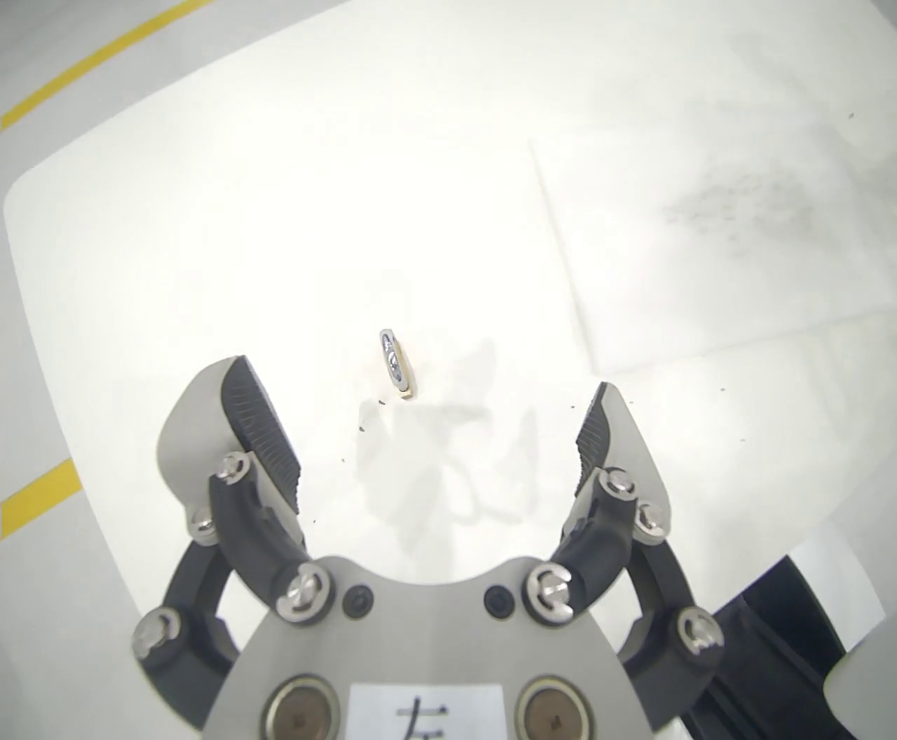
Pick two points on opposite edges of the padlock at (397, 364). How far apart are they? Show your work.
True size ~ 5.0 cm
Endpoints: (385, 328), (408, 398)
Size in the image = sqrt((408 - 385)**2 + (398 - 328)**2) = 74 px
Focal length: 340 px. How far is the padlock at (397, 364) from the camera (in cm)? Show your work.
Distance from the camera = focal length * true size / size in the image = 340 * 5.0 / 74 = 23.0 cm
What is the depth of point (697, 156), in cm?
26.9
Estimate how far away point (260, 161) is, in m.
0.275
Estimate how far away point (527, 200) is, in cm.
26.7
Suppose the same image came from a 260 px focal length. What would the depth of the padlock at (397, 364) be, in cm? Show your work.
Distance from the camera = focal length * true size / size in the image = 260 * 5.0 / 74 = 17.6 cm
